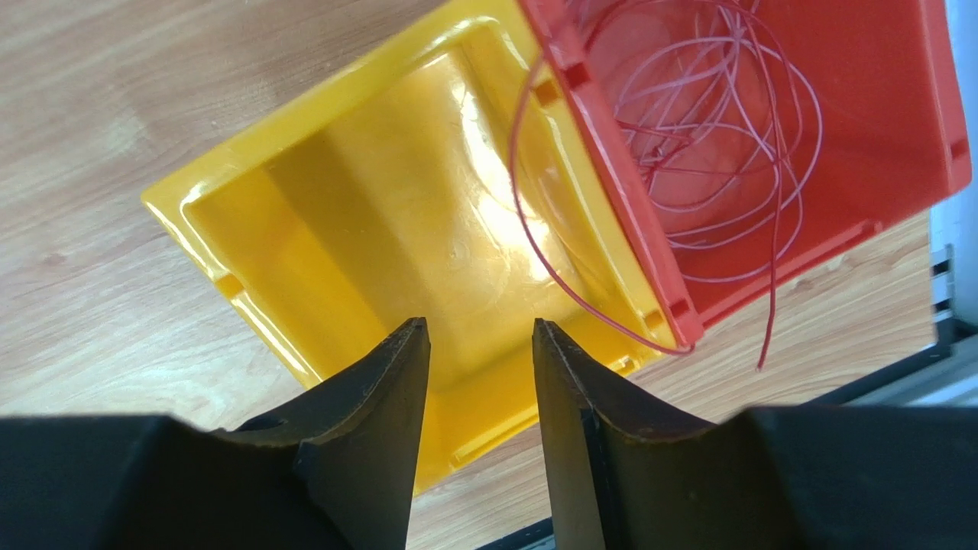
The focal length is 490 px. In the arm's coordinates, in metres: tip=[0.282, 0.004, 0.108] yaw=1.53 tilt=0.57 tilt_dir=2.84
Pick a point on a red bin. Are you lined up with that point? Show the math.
Red bin: at (884, 137)
Going straight down, the gripper lands at: (451, 247)
Offset right in the image ≈ 0.164 m
Offset up in the image ≈ 0.052 m
Image right, in the arm's axes = (cos(yaw), sin(yaw)) = (cos(1.53), sin(1.53)) = (0.041, 0.999)
Image up, in the arm's axes = (-sin(yaw), cos(yaw)) = (-0.999, 0.041)
Move = offset right * image right + offset up * image up = 0.164 * (0.041, 0.999) + 0.052 * (-0.999, 0.041) = (-0.045, 0.166) m
Target = tip + move = (0.282, 0.004) + (-0.045, 0.166) = (0.237, 0.170) m
Length of the move = sqrt((-0.045)^2 + 0.166^2) = 0.172 m
Lined up (within 0.02 m)? 0.172 >= 0.02, so no
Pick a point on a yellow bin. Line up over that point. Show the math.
Yellow bin: at (378, 195)
Going straight down, the gripper lands at: (451, 247)
Offset right in the image ≈ -0.032 m
Offset up in the image ≈ 0.027 m
Image right, in the arm's axes = (cos(yaw), sin(yaw)) = (cos(1.53), sin(1.53)) = (0.041, 0.999)
Image up, in the arm's axes = (-sin(yaw), cos(yaw)) = (-0.999, 0.041)
Move = offset right * image right + offset up * image up = -0.032 * (0.041, 0.999) + 0.027 * (-0.999, 0.041) = (-0.028, -0.031) m
Target = tip + move = (0.282, 0.004) + (-0.028, -0.031) = (0.254, -0.027) m
Length of the move = sqrt((-0.028)^2 + (-0.031)^2) = 0.042 m
Lined up before the move (within 0.02 m)? 0.042 >= 0.02, so no
